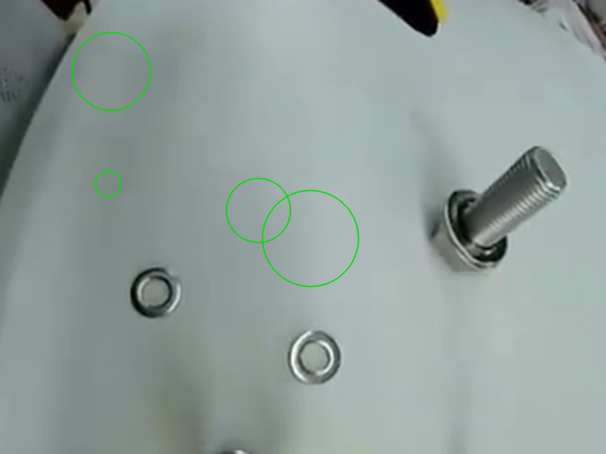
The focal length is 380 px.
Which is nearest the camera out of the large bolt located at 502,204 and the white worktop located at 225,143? The large bolt
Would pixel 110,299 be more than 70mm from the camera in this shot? Yes
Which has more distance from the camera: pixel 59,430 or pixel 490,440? Pixel 490,440
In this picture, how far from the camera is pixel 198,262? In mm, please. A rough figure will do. Around 138mm
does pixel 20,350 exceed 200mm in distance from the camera No
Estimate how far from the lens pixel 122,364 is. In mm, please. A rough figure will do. Around 114mm
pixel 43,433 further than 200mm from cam No
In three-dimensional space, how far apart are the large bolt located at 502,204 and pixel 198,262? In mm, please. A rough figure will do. Around 120mm
